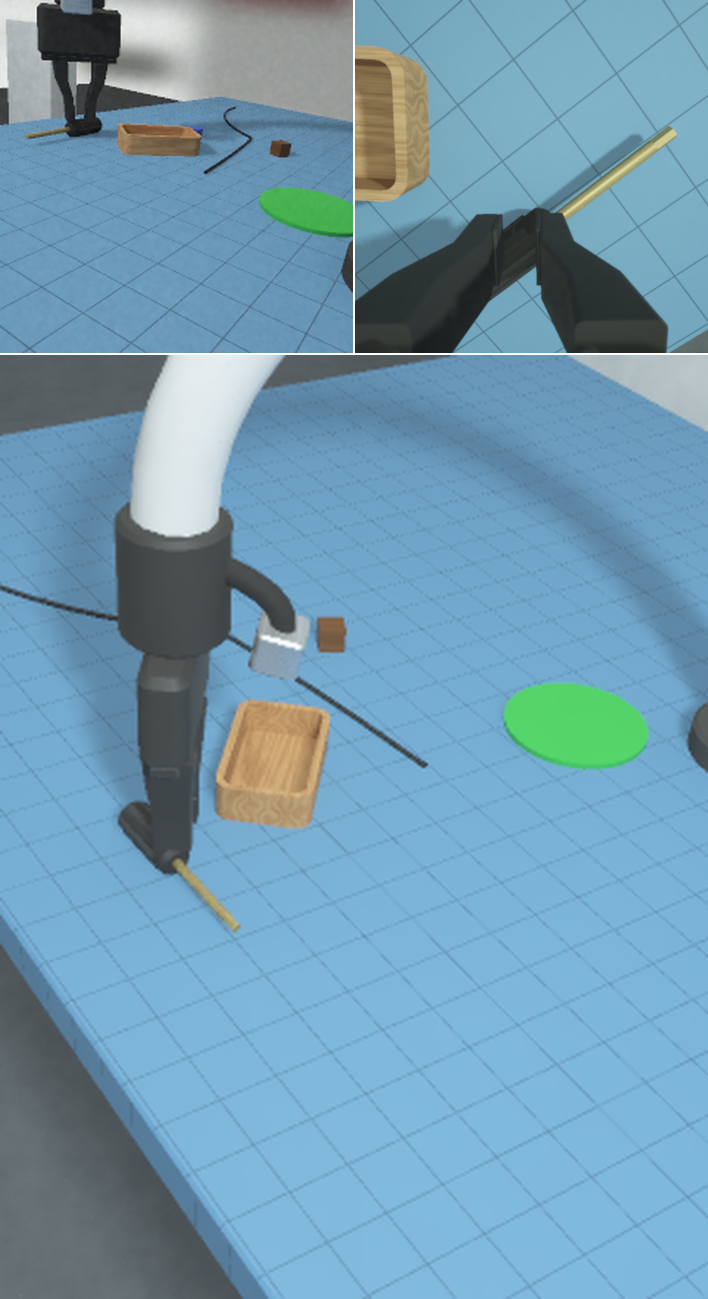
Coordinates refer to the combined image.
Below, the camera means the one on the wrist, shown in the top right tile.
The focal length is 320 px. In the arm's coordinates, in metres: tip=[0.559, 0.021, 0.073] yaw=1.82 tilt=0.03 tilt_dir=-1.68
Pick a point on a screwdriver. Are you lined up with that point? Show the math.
Screwdriver: pixel (525, 225)
Spot straight below the gripper: (520, 235)
Offset right in the image ≈ 0.002 m
Offset up in the image ≈ 0.003 m
Image right, in the arm's axes = (cos(yaw), sin(yaw)) = (cos(1.82), sin(1.82)) = (-0.247, 0.969)
Image up, in the arm's axes = (-sin(yaw), cos(yaw)) = (-0.969, -0.247)
Move = offset right × image right + offset up × image up = 0.002 × (-0.247, 0.969) + 0.003 × (-0.969, -0.247) = (-0.003, 0.001) m
New position = tip + move = (0.559, 0.021) + (-0.003, 0.001) = (0.556, 0.022) m
Length of the move = √((-0.003)² + 0.001²) = 0.003 m
Lined up (within 0.02 m)? 0.003 < 0.02, so yes
